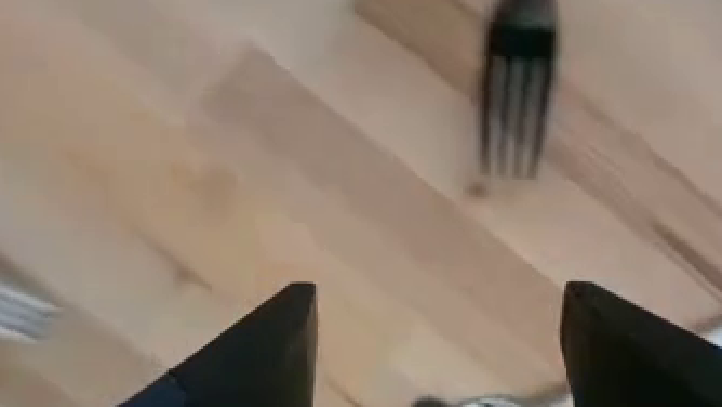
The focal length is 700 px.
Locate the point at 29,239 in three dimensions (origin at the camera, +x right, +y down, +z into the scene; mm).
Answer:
(-131, 14, 283)

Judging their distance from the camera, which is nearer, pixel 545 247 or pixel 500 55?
pixel 500 55

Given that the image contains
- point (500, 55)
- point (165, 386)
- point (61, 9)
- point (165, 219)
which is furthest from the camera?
point (165, 219)

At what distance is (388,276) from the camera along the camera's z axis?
0.862 ft

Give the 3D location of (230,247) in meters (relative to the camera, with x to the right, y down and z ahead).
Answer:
(-0.049, 0.017, 0.270)

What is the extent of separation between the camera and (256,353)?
0.079 m

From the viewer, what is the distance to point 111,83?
25.3 centimetres

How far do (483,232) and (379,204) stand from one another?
3.8 centimetres

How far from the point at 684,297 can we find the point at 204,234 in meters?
0.177

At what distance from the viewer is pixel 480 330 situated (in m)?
0.264

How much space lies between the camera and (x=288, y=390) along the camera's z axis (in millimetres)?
83

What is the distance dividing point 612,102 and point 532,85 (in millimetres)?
27

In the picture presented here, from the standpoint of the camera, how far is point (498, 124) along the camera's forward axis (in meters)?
0.234

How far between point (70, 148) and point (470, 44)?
15.2 centimetres

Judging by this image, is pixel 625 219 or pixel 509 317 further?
pixel 509 317

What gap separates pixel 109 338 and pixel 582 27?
22.0cm

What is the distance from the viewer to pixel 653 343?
0.268ft

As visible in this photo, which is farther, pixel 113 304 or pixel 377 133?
pixel 113 304

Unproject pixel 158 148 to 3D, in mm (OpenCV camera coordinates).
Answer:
(-73, -20, 259)

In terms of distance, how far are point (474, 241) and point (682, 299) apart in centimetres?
7.7

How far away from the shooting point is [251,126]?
0.250m

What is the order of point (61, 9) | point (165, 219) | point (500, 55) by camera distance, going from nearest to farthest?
1. point (500, 55)
2. point (61, 9)
3. point (165, 219)

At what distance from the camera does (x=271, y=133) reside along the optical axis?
0.819 ft
